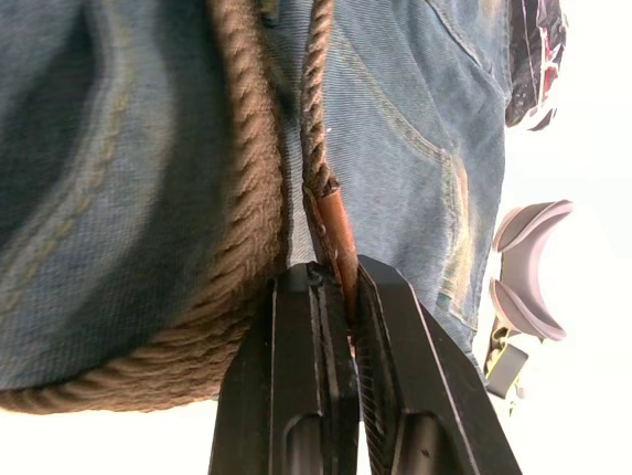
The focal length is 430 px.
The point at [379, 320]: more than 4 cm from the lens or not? yes
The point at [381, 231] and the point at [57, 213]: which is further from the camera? the point at [381, 231]
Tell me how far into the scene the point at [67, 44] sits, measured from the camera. 8.3 cm
